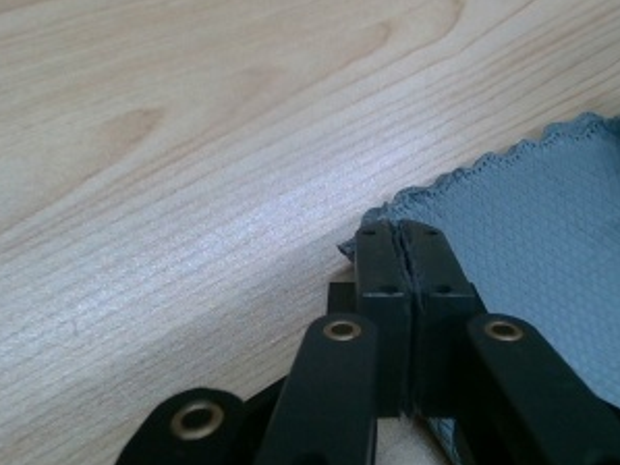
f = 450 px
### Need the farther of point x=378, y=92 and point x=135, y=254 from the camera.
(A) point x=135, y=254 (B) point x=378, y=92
(B)

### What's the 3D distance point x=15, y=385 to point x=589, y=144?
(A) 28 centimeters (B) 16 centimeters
(B)

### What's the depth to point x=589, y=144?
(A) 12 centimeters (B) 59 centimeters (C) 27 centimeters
(A)

